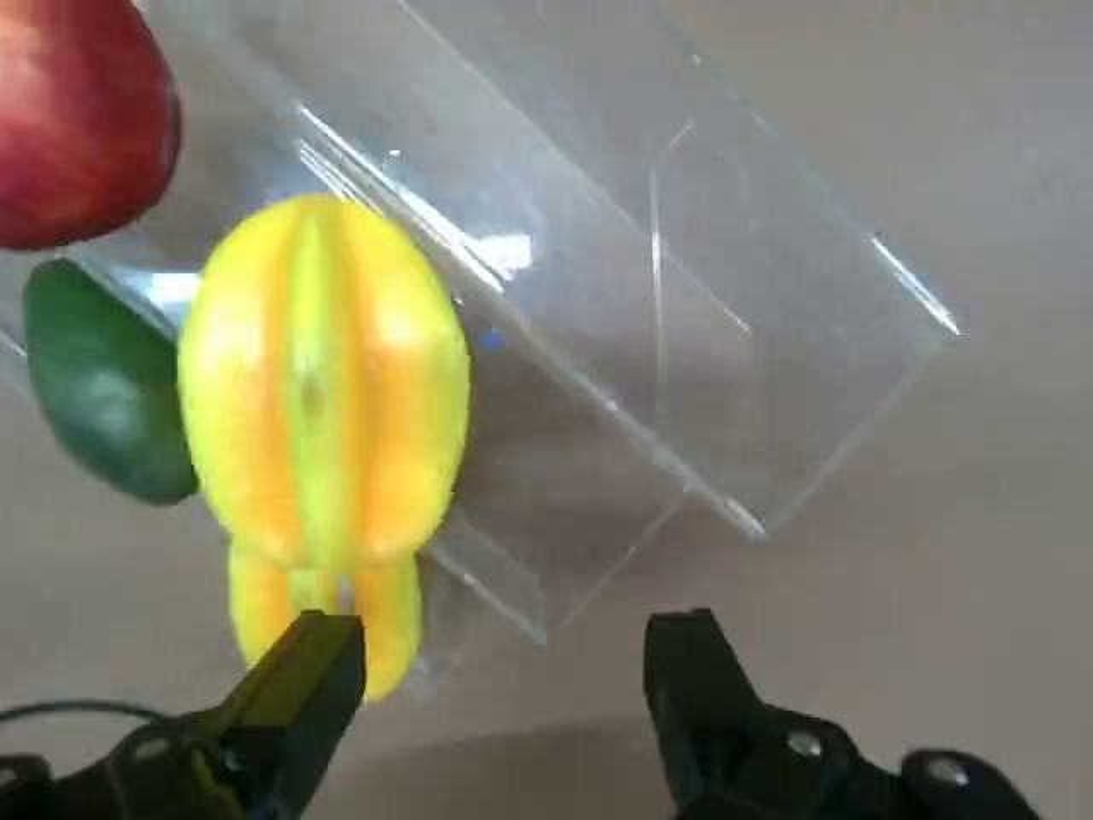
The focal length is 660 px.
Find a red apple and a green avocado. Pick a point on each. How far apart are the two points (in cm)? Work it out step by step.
Red apple: at (89, 101), depth: about 14.9 cm
Green avocado: at (105, 371), depth: about 22.2 cm
Difference across the image: about 7.3 cm
Depth difference = 22.2 - 14.9 = 7.3 cm
Distance = sqrt(difference across the image^2 + depth difference^2) = sqrt(7.3^2 + 7.3^2) = 10.3 cm
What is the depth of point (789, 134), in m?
0.301
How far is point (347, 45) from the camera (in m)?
0.286
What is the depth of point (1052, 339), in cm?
32.2
